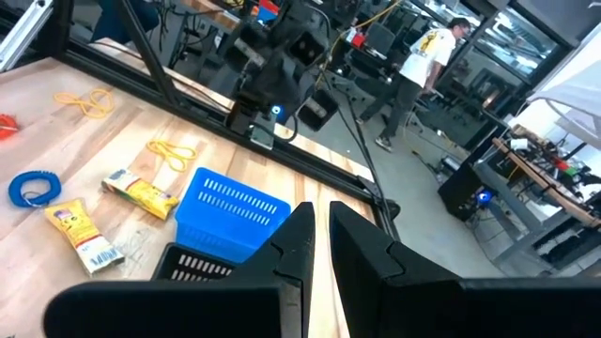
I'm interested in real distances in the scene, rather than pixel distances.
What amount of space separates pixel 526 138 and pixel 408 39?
182.2cm

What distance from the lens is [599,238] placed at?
261.1 cm

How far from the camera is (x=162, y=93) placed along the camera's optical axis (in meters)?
0.59

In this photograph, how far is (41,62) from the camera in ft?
1.74

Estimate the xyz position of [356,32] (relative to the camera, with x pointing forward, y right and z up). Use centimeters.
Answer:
(363.6, 68.7, 160.1)

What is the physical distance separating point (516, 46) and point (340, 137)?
272.7cm

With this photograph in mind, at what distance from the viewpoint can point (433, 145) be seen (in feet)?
15.20

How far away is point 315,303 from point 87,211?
0.32m

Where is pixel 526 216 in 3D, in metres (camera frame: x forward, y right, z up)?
(2.771, 2.087, -0.460)

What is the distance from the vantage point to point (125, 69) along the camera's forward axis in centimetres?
61.0

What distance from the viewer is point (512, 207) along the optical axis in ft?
9.45

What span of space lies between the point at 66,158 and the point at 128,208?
11.3 centimetres

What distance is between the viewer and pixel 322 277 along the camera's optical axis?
0.48 metres

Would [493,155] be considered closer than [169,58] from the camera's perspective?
No

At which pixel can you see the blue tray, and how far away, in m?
(230, 221), 0.472 m

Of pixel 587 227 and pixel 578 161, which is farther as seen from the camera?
pixel 578 161

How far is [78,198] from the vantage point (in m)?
0.37

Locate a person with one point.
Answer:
(423,56)

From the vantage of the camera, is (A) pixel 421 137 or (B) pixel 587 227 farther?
(A) pixel 421 137
